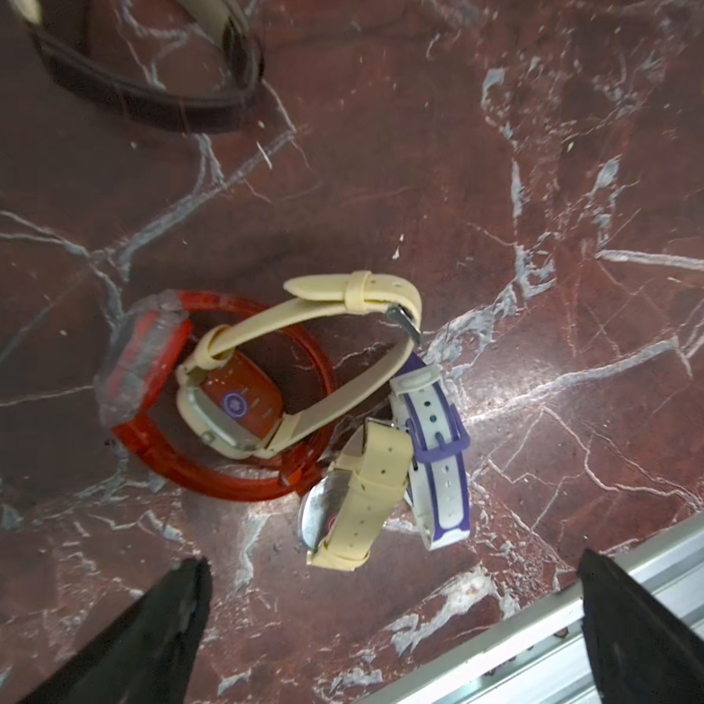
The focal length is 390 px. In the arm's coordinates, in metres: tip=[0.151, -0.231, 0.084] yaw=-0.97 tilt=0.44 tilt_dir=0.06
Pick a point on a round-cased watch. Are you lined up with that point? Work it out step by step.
Round-cased watch: pixel (366, 482)
Going straight down, the gripper lands at: (372, 513)
Gap right in the image ≈ -0.002 m
Gap up in the image ≈ 0.011 m
Image right, in the arm's axes = (cos(yaw), sin(yaw)) = (cos(-0.97), sin(-0.97)) = (0.565, -0.825)
Image up, in the arm's axes = (-sin(yaw), cos(yaw)) = (0.825, 0.565)
Move = gap right · image right + gap up · image up = -0.002 · (0.565, -0.825) + 0.011 · (0.825, 0.565) = (0.008, 0.008) m
Target = tip + move = (0.151, -0.231) + (0.008, 0.008) = (0.159, -0.223) m
Length of the move = √(0.008² + 0.008²) = 0.011 m
Lined up (within 0.02 m)? 0.011 < 0.02, so yes
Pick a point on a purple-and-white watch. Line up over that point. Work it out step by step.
Purple-and-white watch: pixel (433, 464)
Going straight down, the gripper lands at: (372, 513)
Gap right in the image ≈ 0.022 m
Gap up in the image ≈ 0.012 m
Image right, in the arm's axes = (cos(yaw), sin(yaw)) = (cos(-0.97), sin(-0.97)) = (0.565, -0.825)
Image up, in the arm's axes = (-sin(yaw), cos(yaw)) = (0.825, 0.565)
Move = gap right · image right + gap up · image up = 0.022 · (0.565, -0.825) + 0.012 · (0.825, 0.565) = (0.022, -0.011) m
Target = tip + move = (0.151, -0.231) + (0.022, -0.011) = (0.173, -0.242) m
Length of the move = √(0.022² + (-0.011)²) = 0.025 m
Lined up before the move (within 0.02 m)? 0.025 ≥ 0.02, so no
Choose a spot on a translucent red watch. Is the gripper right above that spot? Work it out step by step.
Translucent red watch: pixel (149, 365)
Going straight down, the gripper lands at: (372, 513)
Gap right in the image ≈ -0.062 m
Gap up in the image ≈ 0.045 m
Image right, in the arm's axes = (cos(yaw), sin(yaw)) = (cos(-0.97), sin(-0.97)) = (0.565, -0.825)
Image up, in the arm's axes = (-sin(yaw), cos(yaw)) = (0.825, 0.565)
Move = gap right · image right + gap up · image up = -0.062 · (0.565, -0.825) + 0.045 · (0.825, 0.565) = (0.002, 0.077) m
Target = tip + move = (0.151, -0.231) + (0.002, 0.077) = (0.153, -0.154) m
Length of the move = √(0.002² + 0.077²) = 0.077 m
Lined up (within 0.02 m)? 0.077 ≥ 0.02, so no
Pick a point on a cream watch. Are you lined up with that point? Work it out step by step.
Cream watch: pixel (234, 403)
Going straight down, the gripper lands at: (372, 513)
Gap right in the image ≈ -0.042 m
Gap up in the image ≈ 0.030 m
Image right, in the arm's axes = (cos(yaw), sin(yaw)) = (cos(-0.97), sin(-0.97)) = (0.565, -0.825)
Image up, in the arm's axes = (-sin(yaw), cos(yaw)) = (0.825, 0.565)
Move = gap right · image right + gap up · image up = -0.042 · (0.565, -0.825) + 0.030 · (0.825, 0.565) = (0.001, 0.052) m
Target = tip + move = (0.151, -0.231) + (0.001, 0.052) = (0.152, -0.179) m
Length of the move = √(0.001² + 0.052²) = 0.052 m
Lined up (within 0.02 m)? 0.052 ≥ 0.02, so no
